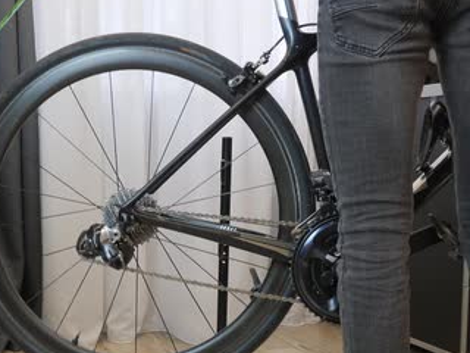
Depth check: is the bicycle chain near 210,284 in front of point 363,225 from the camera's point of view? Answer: nope
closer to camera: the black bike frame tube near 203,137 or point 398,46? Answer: point 398,46
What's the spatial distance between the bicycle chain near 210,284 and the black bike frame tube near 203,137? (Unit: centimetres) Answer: 27.9 centimetres
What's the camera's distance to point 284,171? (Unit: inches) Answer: 64.6 inches
